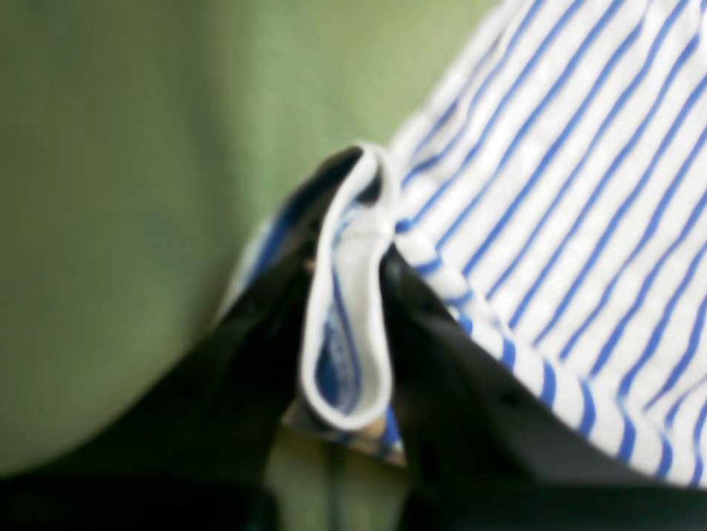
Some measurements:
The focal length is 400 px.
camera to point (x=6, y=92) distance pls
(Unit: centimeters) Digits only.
15.6
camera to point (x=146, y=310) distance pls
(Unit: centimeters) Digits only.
16.2
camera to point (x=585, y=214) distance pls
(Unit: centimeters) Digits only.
18.3
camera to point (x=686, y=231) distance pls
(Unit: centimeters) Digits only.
19.5
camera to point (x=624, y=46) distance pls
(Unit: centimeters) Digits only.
19.2
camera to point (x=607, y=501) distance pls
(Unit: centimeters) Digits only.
4.3
